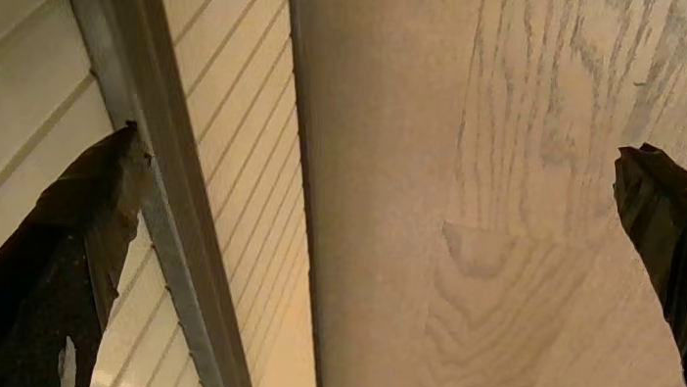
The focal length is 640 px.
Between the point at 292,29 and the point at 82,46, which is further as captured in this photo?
the point at 292,29

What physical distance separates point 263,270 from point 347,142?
19.1cm

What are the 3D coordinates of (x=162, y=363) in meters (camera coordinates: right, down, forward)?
(-0.062, 0.058, 0.217)

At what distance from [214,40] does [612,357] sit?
0.536m

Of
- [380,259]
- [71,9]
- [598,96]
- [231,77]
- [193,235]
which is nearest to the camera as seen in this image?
[71,9]

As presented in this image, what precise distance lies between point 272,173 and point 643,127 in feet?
0.860

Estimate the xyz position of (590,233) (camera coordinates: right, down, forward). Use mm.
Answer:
(195, 31, 514)

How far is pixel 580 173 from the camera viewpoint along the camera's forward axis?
47.3 cm

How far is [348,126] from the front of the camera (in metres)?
0.498

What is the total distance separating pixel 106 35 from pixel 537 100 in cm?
35.3

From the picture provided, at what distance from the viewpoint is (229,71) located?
0.814ft

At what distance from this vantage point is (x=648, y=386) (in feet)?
2.090

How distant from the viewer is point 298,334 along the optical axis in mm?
453

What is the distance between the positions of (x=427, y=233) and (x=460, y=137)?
11.4 centimetres

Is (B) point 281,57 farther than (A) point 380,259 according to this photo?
No

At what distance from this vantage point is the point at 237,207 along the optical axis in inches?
11.12

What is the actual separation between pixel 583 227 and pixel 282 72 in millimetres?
307

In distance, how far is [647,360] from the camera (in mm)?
608

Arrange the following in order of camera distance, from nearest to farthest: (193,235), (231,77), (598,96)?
1. (193,235)
2. (231,77)
3. (598,96)

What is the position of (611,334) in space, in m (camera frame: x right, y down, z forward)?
(0.244, 0.129, 0.595)

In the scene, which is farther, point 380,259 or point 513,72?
point 380,259

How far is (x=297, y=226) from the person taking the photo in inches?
15.65

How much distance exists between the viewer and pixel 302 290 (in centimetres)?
44.3
